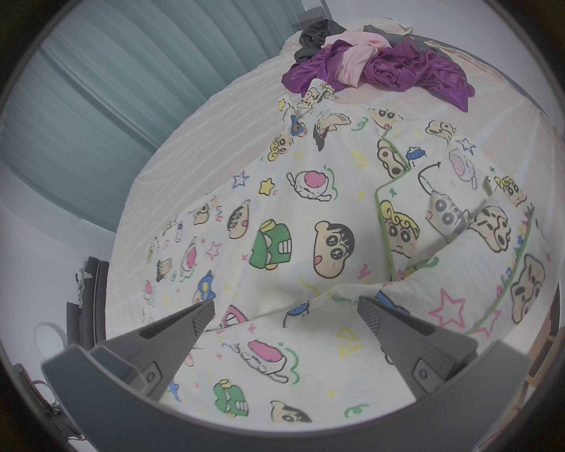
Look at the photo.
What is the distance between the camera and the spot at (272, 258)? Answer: 14.2 cm
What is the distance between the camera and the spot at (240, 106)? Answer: 38.5 cm
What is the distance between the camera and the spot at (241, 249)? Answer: 16.5 cm
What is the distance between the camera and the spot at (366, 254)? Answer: 11.0 cm
